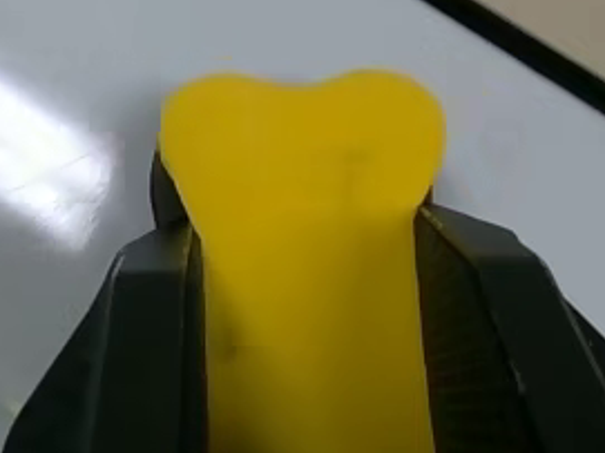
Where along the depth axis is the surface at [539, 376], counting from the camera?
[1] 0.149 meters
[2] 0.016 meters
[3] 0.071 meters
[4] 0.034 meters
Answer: 3
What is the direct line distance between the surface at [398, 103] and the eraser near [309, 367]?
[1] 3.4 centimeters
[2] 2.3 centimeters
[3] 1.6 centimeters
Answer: 1
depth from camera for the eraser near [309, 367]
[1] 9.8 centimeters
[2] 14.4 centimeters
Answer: 1
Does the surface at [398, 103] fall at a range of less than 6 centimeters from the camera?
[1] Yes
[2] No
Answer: 2
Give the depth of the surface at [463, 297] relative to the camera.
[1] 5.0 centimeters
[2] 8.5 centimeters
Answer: 2
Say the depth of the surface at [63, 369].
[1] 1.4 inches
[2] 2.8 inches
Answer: 2
